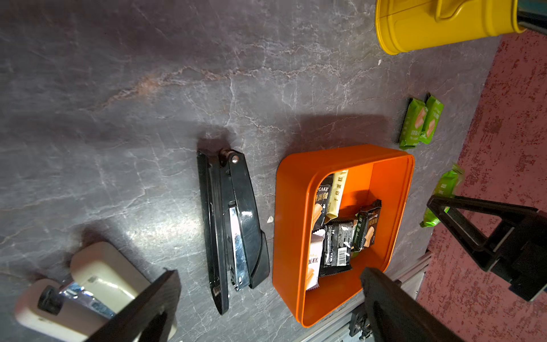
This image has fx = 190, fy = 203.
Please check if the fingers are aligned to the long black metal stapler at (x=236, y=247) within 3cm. no
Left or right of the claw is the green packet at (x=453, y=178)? right
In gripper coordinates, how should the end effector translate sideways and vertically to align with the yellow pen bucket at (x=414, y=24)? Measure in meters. right 0.153m / up 0.125m
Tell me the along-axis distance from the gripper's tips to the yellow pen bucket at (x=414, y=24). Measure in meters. 0.185m
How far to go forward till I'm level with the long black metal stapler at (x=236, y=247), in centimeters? 7.1cm
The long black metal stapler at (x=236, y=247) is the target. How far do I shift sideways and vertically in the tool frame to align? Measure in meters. left 0.033m / down 0.058m
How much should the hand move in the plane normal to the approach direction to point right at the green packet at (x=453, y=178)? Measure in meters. right 0.231m / down 0.032m
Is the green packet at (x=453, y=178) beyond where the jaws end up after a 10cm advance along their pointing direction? yes
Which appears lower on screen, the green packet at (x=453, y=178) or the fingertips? the fingertips
